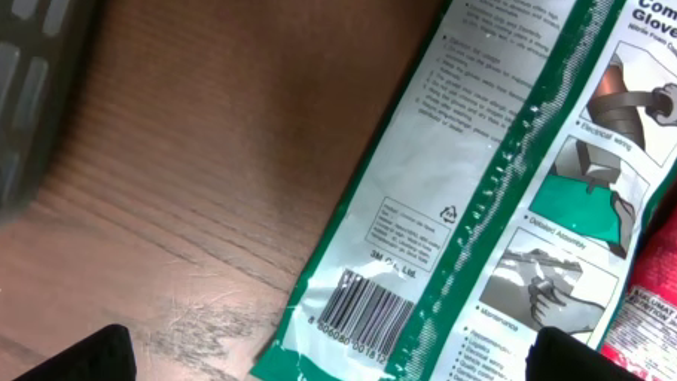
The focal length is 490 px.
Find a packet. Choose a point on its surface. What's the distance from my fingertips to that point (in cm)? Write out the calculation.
Where the fingertips would meet: pixel (323, 353), depth ≈ 9.5 cm
Packet: pixel (610, 5), depth ≈ 21.5 cm
Forward = object depth - fingertip depth = 21.5 - 9.5 = 12.0 cm
Right of the fingertips ≈ 12.8 cm
Down from the fingertips ≈ -11.4 cm
Total distance = √(forward² + right² + down²) = √(12.0² + 12.8² + (-11.4)²) = 20.9 cm
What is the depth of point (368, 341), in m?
0.220
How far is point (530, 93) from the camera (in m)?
0.217
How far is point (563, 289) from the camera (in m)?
0.216
